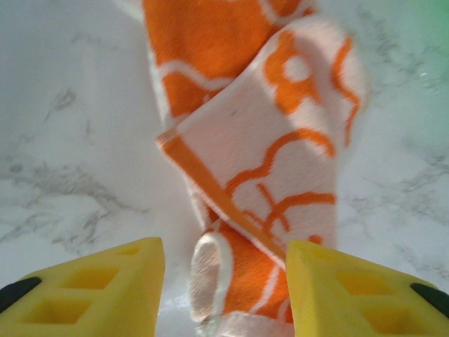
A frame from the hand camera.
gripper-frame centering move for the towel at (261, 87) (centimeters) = right by 2, then up by 3
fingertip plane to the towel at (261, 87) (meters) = 0.11
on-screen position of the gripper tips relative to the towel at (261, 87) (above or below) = below
